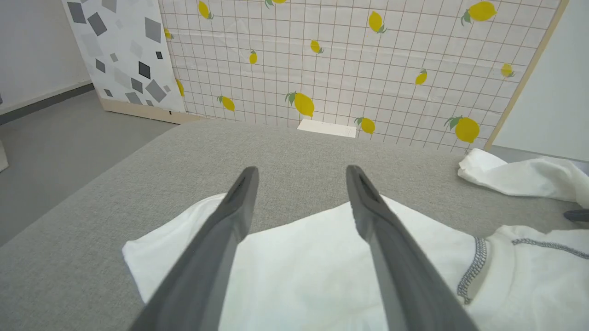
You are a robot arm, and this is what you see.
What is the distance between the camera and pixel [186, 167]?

Approximately 0.304 m.

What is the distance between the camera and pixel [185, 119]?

Approximately 1.085 m.

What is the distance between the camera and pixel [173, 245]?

Approximately 0.197 m.

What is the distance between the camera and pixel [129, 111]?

Approximately 1.163 m.

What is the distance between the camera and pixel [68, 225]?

Approximately 0.221 m.

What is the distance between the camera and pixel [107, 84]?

Approximately 1.095 m.

